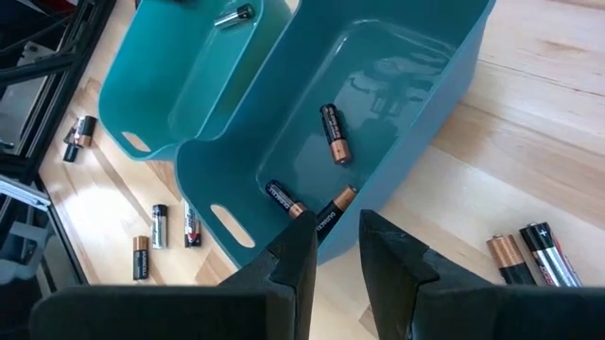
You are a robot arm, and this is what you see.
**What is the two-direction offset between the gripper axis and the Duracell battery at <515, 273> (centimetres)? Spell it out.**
ten centimetres to the right, then five centimetres down

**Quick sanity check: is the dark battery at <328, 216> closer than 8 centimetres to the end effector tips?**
no

